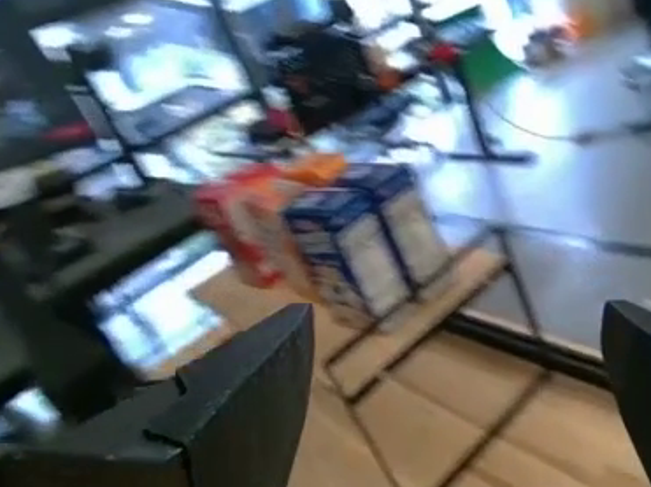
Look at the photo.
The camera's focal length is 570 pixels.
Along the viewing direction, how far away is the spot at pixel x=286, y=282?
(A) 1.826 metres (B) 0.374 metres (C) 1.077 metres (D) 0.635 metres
D
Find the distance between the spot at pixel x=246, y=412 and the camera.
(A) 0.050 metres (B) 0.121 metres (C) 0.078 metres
C
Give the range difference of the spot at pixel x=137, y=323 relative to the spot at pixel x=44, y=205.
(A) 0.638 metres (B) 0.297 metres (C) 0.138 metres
A
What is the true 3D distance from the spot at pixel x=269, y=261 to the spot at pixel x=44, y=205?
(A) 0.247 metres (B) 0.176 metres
A
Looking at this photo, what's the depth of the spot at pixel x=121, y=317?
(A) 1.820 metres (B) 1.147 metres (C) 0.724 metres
B
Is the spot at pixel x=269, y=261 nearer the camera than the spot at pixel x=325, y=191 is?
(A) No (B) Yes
A
